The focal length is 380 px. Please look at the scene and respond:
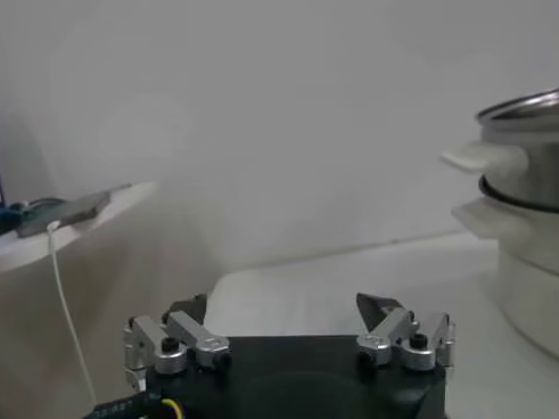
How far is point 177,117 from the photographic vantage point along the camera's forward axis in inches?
26.67

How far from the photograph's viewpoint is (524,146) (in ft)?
0.998

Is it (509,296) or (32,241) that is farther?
(509,296)

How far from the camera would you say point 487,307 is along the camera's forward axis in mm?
438

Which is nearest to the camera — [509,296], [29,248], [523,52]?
[29,248]

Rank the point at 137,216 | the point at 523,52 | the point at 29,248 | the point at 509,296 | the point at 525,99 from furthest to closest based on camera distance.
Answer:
the point at 137,216
the point at 523,52
the point at 525,99
the point at 509,296
the point at 29,248

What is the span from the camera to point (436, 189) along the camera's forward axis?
25.83 inches

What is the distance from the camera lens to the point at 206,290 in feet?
2.500

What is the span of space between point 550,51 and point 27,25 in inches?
34.81

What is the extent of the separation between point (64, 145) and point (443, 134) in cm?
70.2

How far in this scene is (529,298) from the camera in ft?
1.143

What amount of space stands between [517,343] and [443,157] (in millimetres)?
196

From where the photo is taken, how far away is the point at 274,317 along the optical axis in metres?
0.524

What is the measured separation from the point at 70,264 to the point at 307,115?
59.5cm

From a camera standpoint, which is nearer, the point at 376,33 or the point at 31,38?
the point at 376,33

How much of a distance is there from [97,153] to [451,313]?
2.168 ft

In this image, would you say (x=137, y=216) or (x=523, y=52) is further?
(x=137, y=216)

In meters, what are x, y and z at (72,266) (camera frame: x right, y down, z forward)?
(-0.451, 0.125, 0.789)

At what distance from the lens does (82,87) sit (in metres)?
0.683

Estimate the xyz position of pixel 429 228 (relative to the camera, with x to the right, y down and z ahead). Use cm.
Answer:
(26.6, 3.3, 67.4)

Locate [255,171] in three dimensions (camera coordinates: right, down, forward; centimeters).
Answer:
(-4.5, -7.0, 68.5)

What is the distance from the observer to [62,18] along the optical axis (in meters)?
0.656

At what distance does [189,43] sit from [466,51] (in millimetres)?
451
